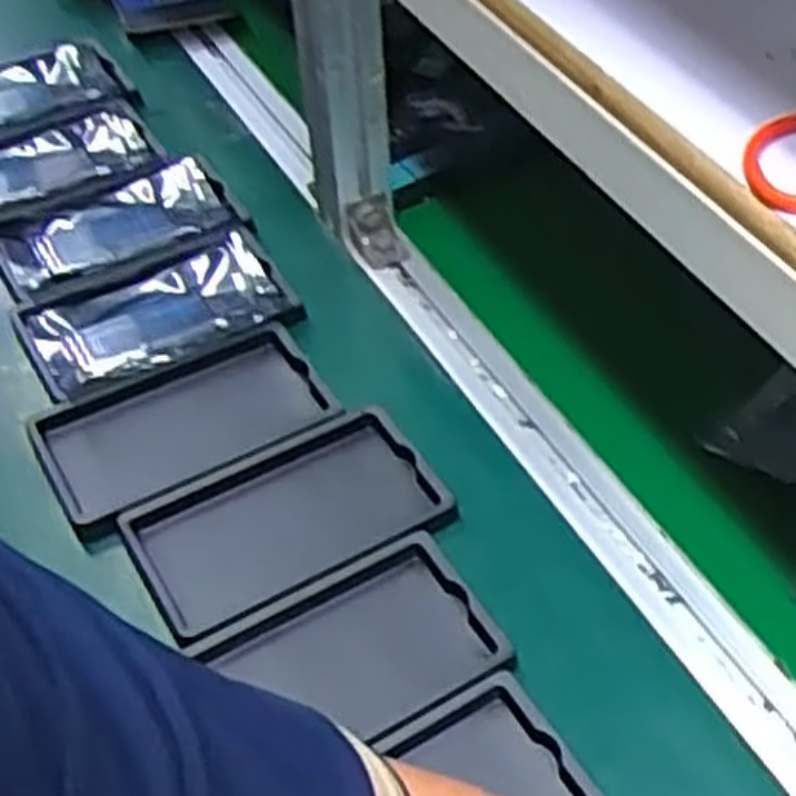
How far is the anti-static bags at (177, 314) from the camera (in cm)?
71.4
